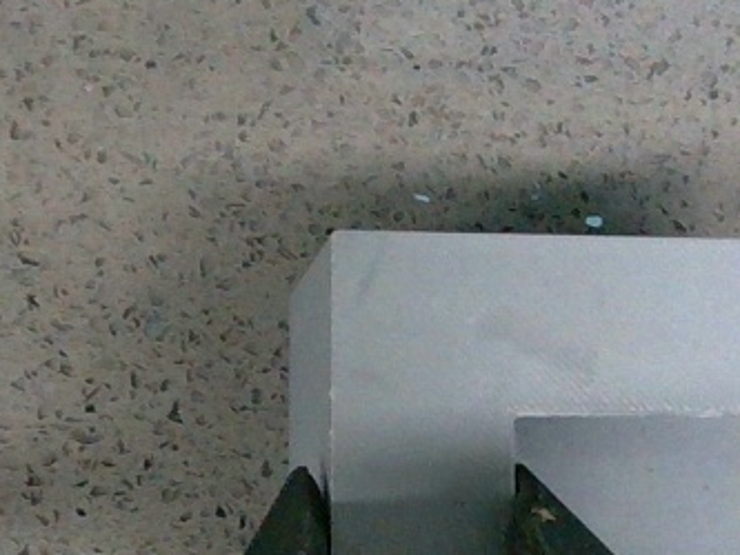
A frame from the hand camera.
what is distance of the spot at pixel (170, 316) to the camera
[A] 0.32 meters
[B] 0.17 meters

[B]

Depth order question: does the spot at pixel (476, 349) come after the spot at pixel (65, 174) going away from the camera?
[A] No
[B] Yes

[A]

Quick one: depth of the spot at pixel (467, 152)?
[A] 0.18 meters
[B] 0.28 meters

[A]

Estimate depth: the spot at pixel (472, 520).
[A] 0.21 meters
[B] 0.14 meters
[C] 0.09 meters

[C]

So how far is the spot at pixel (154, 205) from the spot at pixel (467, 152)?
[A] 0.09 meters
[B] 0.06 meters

[B]

